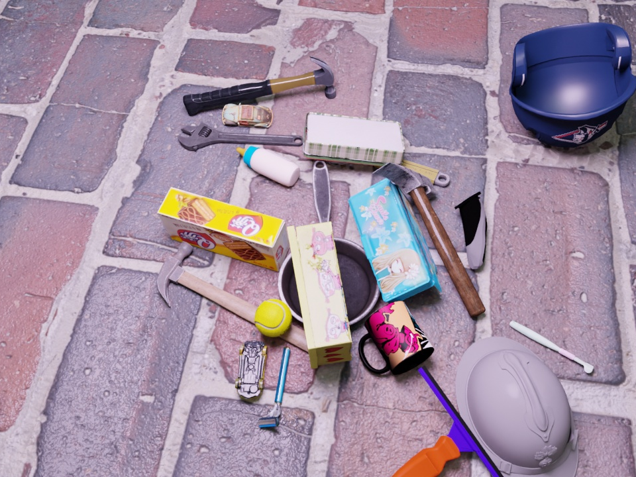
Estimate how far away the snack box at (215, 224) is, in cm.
114.2
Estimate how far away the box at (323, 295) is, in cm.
102.6
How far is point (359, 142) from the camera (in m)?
1.223
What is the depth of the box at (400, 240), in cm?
114.1
